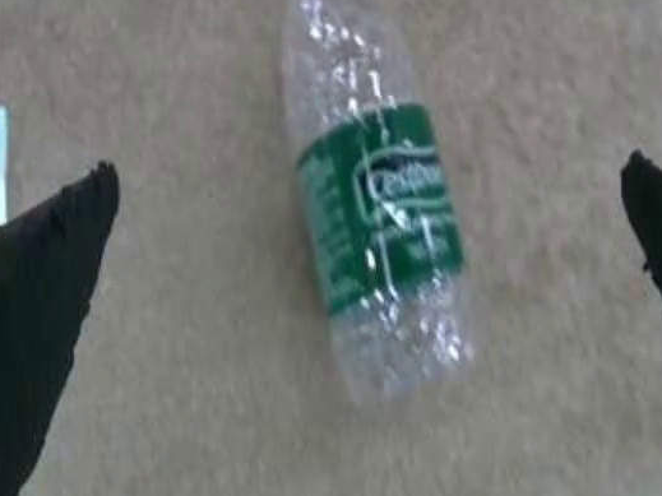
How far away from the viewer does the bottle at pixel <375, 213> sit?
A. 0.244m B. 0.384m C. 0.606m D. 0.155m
A
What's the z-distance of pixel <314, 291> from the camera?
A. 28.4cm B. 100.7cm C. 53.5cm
A
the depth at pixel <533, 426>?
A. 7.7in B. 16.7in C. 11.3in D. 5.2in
C
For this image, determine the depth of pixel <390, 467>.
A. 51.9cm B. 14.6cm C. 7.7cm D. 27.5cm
D
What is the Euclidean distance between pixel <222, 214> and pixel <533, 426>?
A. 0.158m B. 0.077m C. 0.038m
A
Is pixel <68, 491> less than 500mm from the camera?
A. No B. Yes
B
